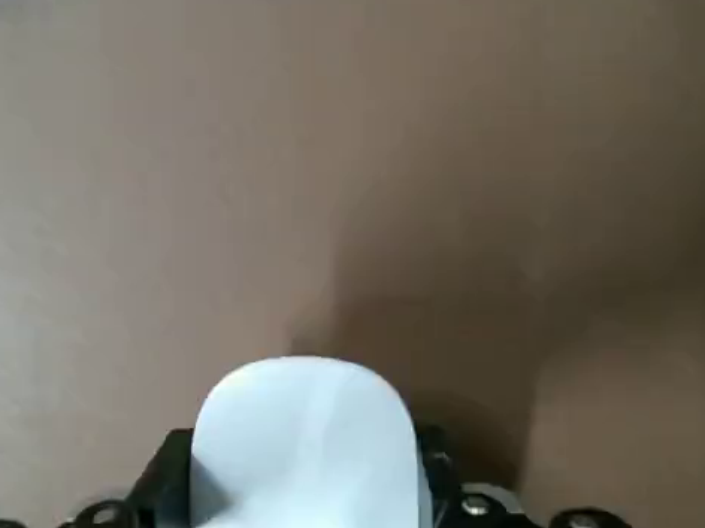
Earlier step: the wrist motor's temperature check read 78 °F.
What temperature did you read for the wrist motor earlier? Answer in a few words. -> 78 °F
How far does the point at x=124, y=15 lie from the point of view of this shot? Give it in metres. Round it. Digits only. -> 0.16
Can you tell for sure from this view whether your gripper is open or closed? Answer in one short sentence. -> No, the tips of the gripper's jaws can't be made out clearly enough to say.
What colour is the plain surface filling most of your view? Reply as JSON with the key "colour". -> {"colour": "brown"}
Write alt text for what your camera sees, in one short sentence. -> A smooth, rounded white shape between dark mechanical parts, in front of a plain, shadowed surface.
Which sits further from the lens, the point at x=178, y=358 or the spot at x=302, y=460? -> point at x=178, y=358
